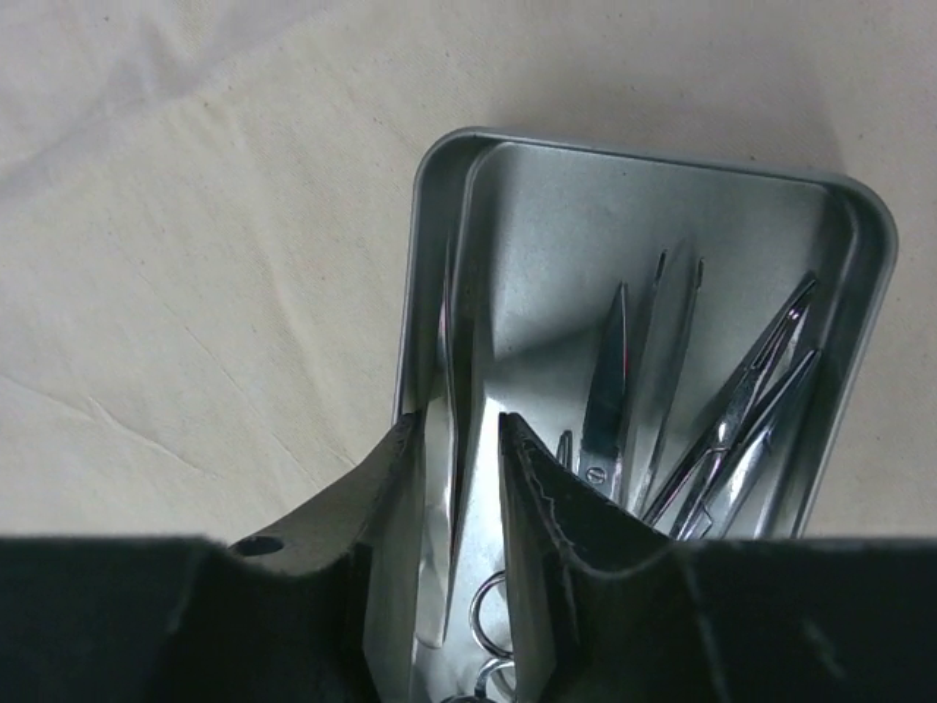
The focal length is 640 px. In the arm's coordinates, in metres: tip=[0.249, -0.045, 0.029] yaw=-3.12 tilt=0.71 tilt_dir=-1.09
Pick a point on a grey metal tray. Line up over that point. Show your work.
Grey metal tray: pixel (558, 216)
Spot straight below the gripper: (482, 404)
Gap right in the picture ≈ 0.018 m
Gap up in the picture ≈ 0.048 m
Picture right, in the arm's axes = (cos(yaw), sin(yaw)) = (cos(-3.12), sin(-3.12)) = (-1.000, -0.022)
Picture up, in the arm's axes = (-sin(yaw), cos(yaw)) = (0.022, -1.000)
Move = gap right × picture right + gap up × picture up = 0.018 × (-1.000, -0.022) + 0.048 × (0.022, -1.000) = (-0.017, -0.048) m
New position = tip + move = (0.249, -0.045) + (-0.017, -0.048) = (0.232, -0.093) m
Length of the move = √((-0.017)² + (-0.048)²) = 0.051 m
Lined up before the move (within 0.02 m)? 0.051 ≥ 0.02, so no
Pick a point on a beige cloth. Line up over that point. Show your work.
Beige cloth: pixel (135, 160)
Spot straight below the gripper: (482, 404)
Gap right in the picture ≈ -0.110 m
Gap up in the picture ≈ 0.062 m
Picture right, in the arm's axes = (cos(yaw), sin(yaw)) = (cos(-3.12), sin(-3.12)) = (-1.000, -0.022)
Picture up, in the arm's axes = (-sin(yaw), cos(yaw)) = (0.022, -1.000)
Move = gap right × picture right + gap up × picture up = -0.110 × (-1.000, -0.022) + 0.062 × (0.022, -1.000) = (0.111, -0.060) m
New position = tip + move = (0.249, -0.045) + (0.111, -0.060) = (0.360, -0.105) m
Length of the move = √(0.111² + (-0.060)²) = 0.126 m
Lined up before the move (within 0.02 m)? 0.126 ≥ 0.02, so no
